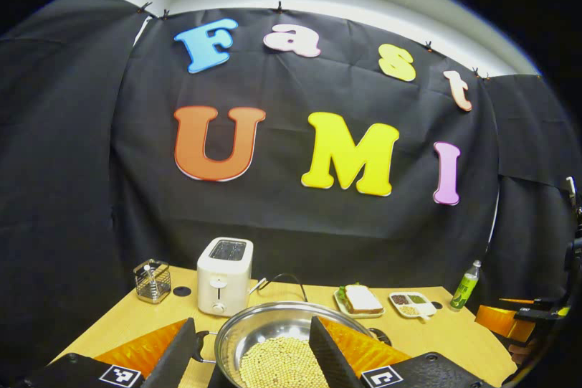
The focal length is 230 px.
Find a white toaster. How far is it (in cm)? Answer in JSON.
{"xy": [225, 275], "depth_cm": 47.5}
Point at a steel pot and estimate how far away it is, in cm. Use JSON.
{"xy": [279, 328], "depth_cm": 39.5}
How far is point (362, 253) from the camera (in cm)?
76.7
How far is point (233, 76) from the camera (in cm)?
64.1
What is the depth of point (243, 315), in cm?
36.8
